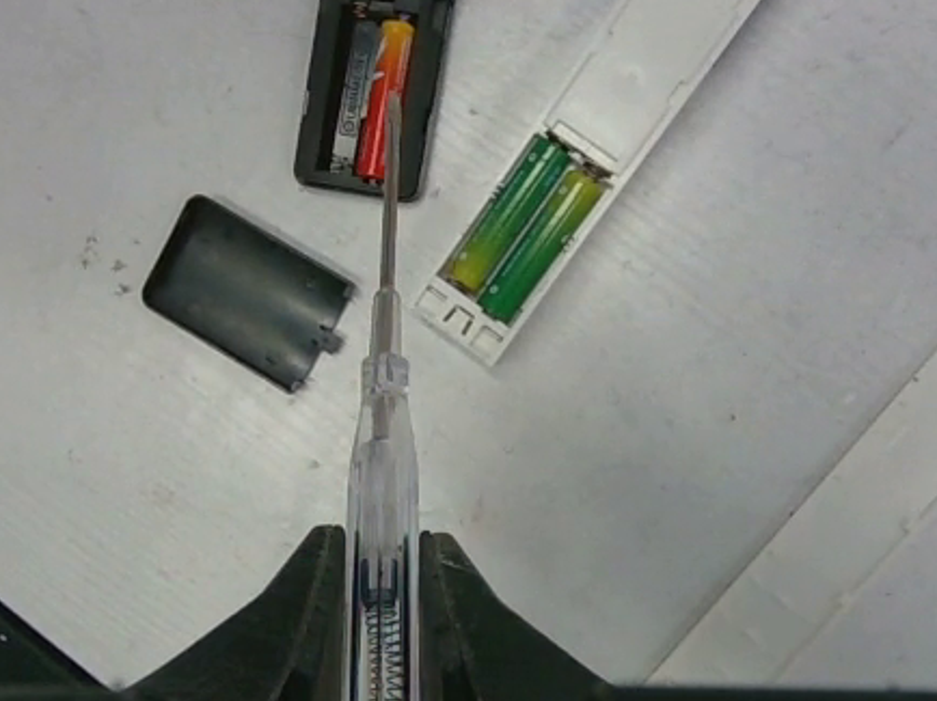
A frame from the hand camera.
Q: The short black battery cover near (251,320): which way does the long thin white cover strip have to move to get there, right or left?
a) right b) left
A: b) left
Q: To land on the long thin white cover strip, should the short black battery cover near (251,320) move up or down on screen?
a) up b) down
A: b) down
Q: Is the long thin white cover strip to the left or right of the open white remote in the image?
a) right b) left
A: a) right
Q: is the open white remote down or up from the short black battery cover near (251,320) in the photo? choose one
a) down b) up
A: b) up
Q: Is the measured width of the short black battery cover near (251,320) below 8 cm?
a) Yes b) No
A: a) Yes
